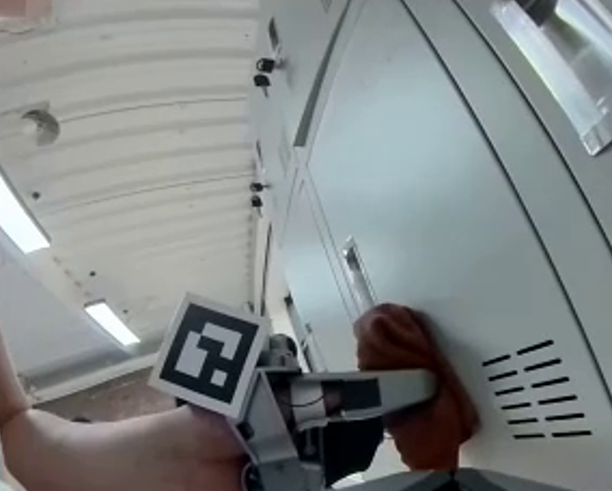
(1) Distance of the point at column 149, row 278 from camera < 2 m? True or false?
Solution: False
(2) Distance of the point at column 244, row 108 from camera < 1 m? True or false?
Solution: False
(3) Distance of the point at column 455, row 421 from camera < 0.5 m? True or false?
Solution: True
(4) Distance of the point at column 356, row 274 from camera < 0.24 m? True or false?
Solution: False
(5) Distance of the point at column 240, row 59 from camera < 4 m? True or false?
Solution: True
